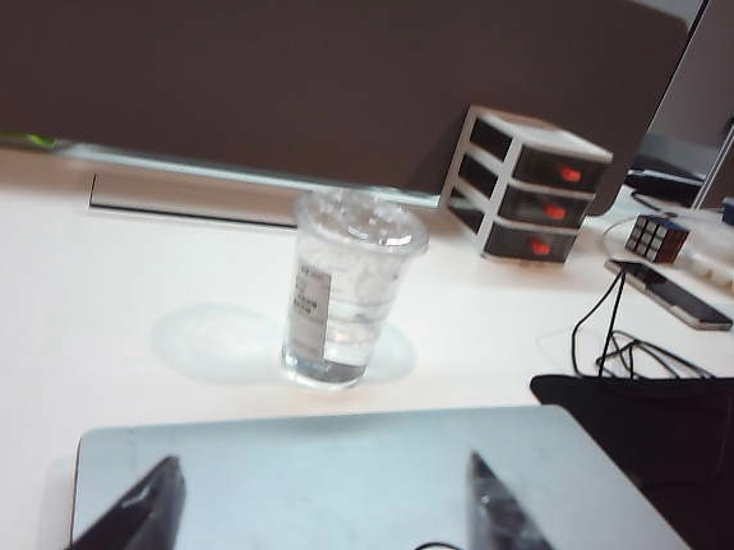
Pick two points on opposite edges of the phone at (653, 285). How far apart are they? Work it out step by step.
Actual size ≈ 16.8 cm
Edges: (613, 259), (722, 330)
Apparent size = √((722 - 613)² + (330 - 259)²) = 130 px
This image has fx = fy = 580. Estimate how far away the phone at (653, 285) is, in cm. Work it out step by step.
Depth = focal length · actual size / apparent size = 580 · 16.8 / 130 = 75.0 cm
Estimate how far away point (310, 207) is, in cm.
37.4
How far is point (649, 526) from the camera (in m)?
0.341
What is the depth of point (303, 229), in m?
0.362
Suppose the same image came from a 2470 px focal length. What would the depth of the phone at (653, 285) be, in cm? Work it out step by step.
Depth = focal length · actual size / apparent size = 2470 · 16.8 / 130 = 319.2 cm
